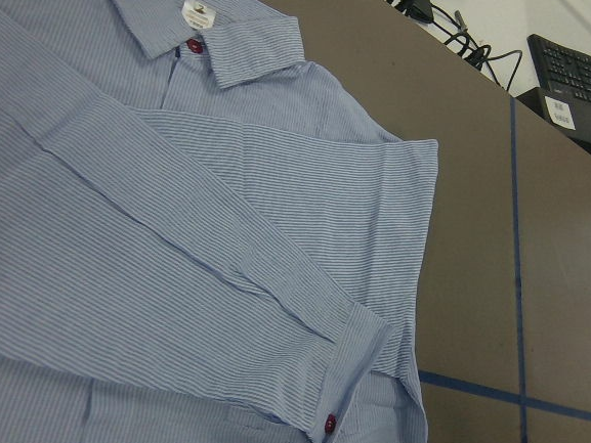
dist the point at x=539, y=55 to the point at x=564, y=63, in centimetres? No need to be exact. Spell it out.
Nine centimetres.
Which object lies further away from the lens, the point at x=516, y=227 or the point at x=37, y=50?
The point at x=516, y=227.
Can you estimate how far the point at x=37, y=50 is from the point at x=445, y=38, in centimetres? No need to be exact. Spell it out.
Sixty-five centimetres.
Which of the point at x=445, y=38 and the point at x=564, y=63 is the camera farther from?
The point at x=564, y=63.
how far apart the point at x=519, y=347 and the point at x=152, y=98
Use centimetres. No need to be exact. Spell it out.
Forty-five centimetres.
The point at x=152, y=98 — depth, in centimetres? No need to be exact. Spell it out.
Thirty-five centimetres.
Determine whether the point at x=539, y=55 or the point at x=519, y=347 is closer to the camera.
The point at x=519, y=347.
